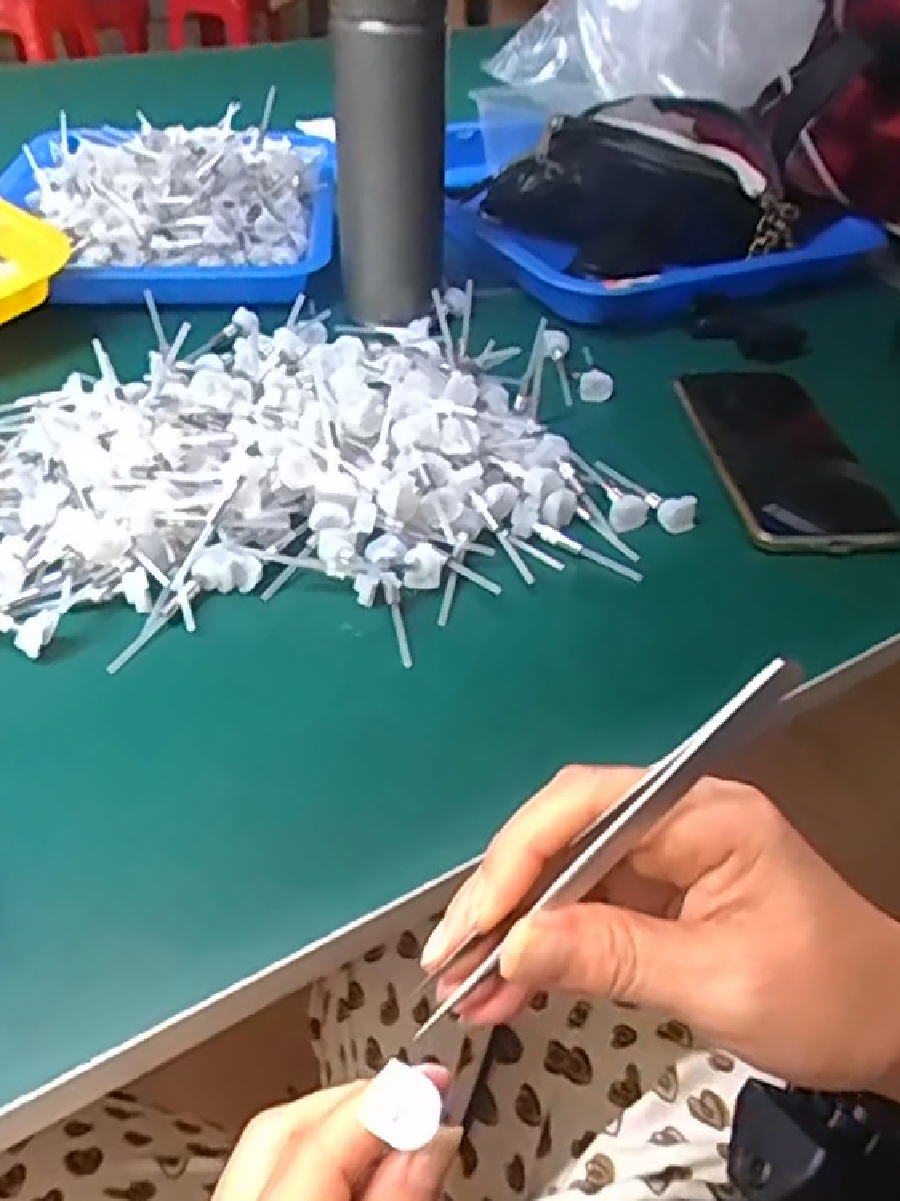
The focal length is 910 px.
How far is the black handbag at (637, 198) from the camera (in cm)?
63.7
